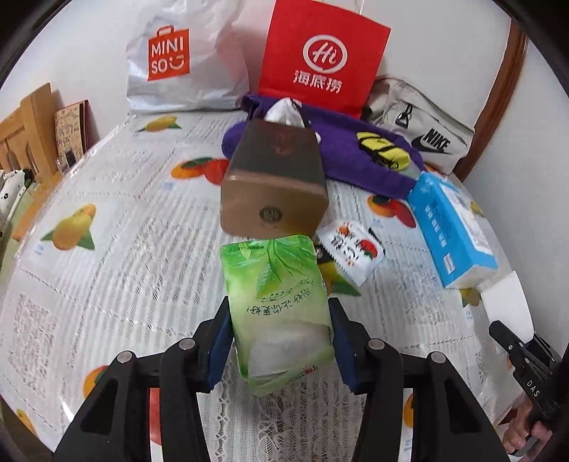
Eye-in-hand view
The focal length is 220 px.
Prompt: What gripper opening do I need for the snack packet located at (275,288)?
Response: 4.9 cm

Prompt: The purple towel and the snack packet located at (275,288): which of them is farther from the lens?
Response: The purple towel

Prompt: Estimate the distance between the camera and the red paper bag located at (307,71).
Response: 32.2 cm

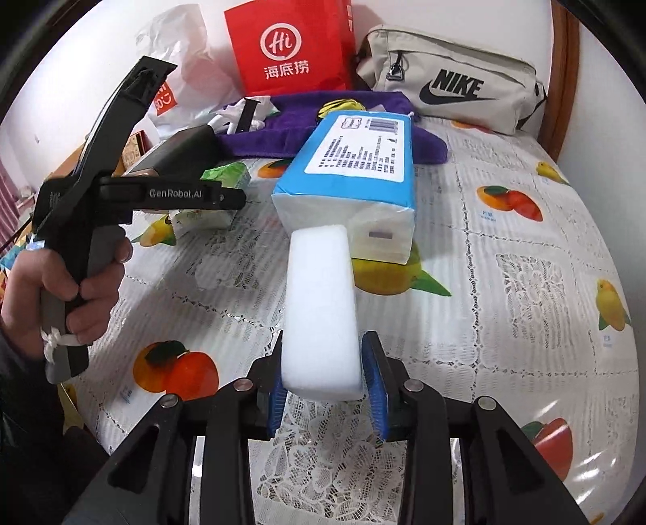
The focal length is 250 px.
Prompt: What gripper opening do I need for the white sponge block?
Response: 3.1 cm

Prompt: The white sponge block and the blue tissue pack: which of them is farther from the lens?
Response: The blue tissue pack

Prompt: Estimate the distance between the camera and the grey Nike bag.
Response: 28.6 cm

